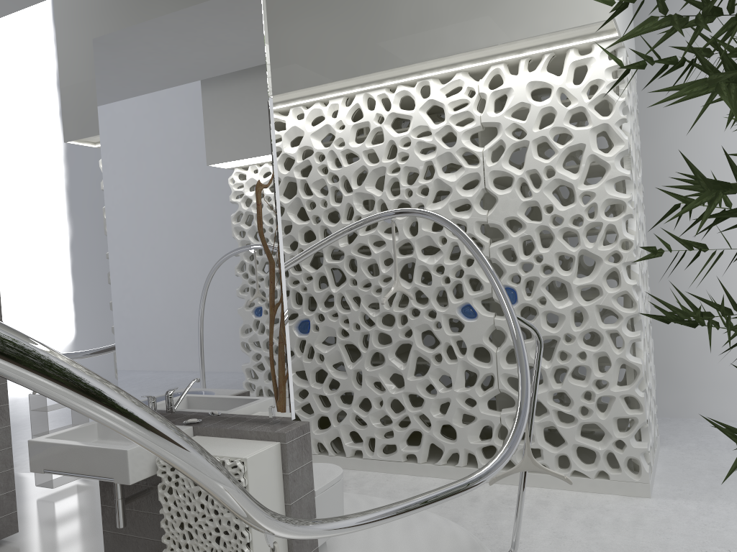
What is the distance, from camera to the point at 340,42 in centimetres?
479

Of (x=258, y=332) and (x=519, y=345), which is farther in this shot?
(x=519, y=345)

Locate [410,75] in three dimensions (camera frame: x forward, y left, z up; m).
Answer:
(4.92, -0.32, 1.55)

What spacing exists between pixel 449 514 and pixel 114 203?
2881mm

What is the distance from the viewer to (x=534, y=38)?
4321mm

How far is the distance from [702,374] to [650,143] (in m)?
2.30

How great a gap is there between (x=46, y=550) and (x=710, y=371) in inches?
226

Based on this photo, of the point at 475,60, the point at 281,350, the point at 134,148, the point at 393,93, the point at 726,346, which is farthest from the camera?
the point at 726,346

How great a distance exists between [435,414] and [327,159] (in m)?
2.27

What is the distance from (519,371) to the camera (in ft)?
10.5

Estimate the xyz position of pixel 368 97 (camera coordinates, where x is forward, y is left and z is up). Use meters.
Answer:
(5.19, 0.00, 1.46)

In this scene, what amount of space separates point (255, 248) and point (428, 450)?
111 inches

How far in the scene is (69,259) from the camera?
10.2 meters

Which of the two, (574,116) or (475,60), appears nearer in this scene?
(475,60)

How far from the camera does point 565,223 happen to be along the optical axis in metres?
4.49

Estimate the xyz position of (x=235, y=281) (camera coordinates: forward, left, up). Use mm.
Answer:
(3011, 627, -25)

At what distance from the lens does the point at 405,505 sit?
2352mm

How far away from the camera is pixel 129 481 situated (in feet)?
8.73

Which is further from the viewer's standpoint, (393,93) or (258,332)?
(393,93)

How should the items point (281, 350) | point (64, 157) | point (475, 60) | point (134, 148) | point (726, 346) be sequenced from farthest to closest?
point (64, 157) → point (726, 346) → point (475, 60) → point (134, 148) → point (281, 350)

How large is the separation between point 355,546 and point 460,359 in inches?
70.1

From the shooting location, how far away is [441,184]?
4.92m

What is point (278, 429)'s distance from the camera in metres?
2.83
